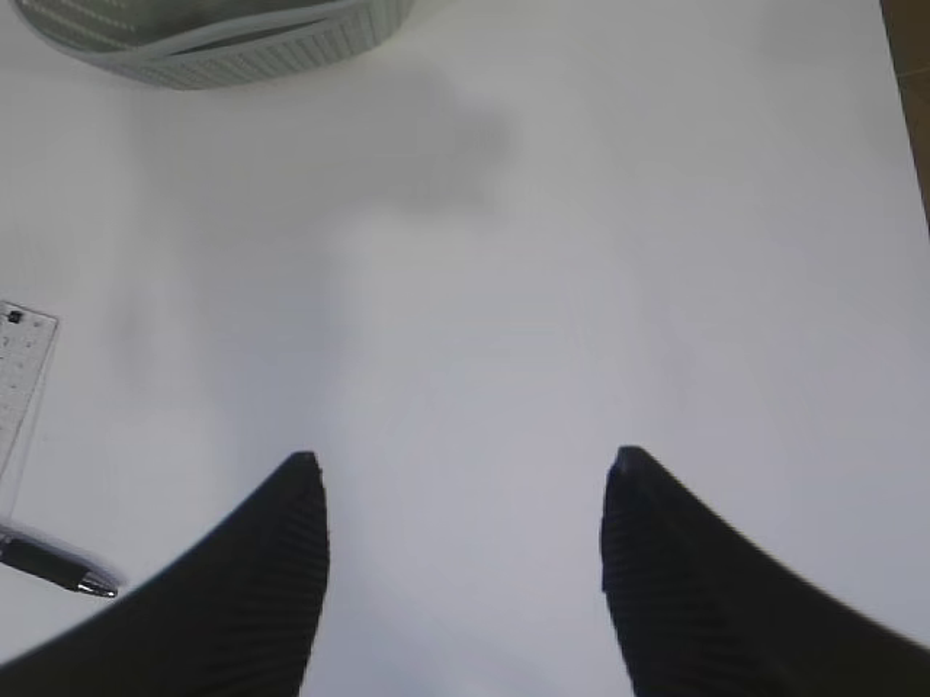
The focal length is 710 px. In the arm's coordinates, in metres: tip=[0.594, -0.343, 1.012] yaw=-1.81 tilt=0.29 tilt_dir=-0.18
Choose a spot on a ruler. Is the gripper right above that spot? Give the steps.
Ruler: pixel (26, 330)
Spot straight below the gripper: (460, 314)
Offset right in the picture ≈ -0.201 m
Offset up in the picture ≈ -0.007 m
Picture right, in the arm's axes = (cos(yaw), sin(yaw)) = (cos(-1.81), sin(-1.81)) = (-0.237, -0.972)
Picture up, in the arm's axes = (-sin(yaw), cos(yaw)) = (0.972, -0.237)
Move = offset right × picture right + offset up × picture up = -0.201 × (-0.237, -0.972) + (-0.007) × (0.972, -0.237) = (0.041, 0.197) m
New position = tip + move = (0.594, -0.343) + (0.041, 0.197) = (0.635, -0.146) m
Distance to move = √(0.041² + 0.197²) = 0.201 m
Lined up (within 0.02 m)? 0.201 ≥ 0.02, so no
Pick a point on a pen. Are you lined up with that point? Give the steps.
Pen: pixel (23, 555)
Spot straight below the gripper: (460, 314)
Offset right in the picture ≈ -0.202 m
Offset up in the picture ≈ -0.109 m
Picture right, in the arm's axes = (cos(yaw), sin(yaw)) = (cos(-1.81), sin(-1.81)) = (-0.237, -0.972)
Picture up, in the arm's axes = (-sin(yaw), cos(yaw)) = (0.972, -0.237)
Move = offset right × picture right + offset up × picture up = -0.202 × (-0.237, -0.972) + (-0.109) × (0.972, -0.237) = (-0.058, 0.222) m
New position = tip + move = (0.594, -0.343) + (-0.058, 0.222) = (0.536, -0.121) m
Distance to move = √((-0.058)² + 0.222²) = 0.229 m
Lined up (within 0.02 m)? 0.229 ≥ 0.02, so no
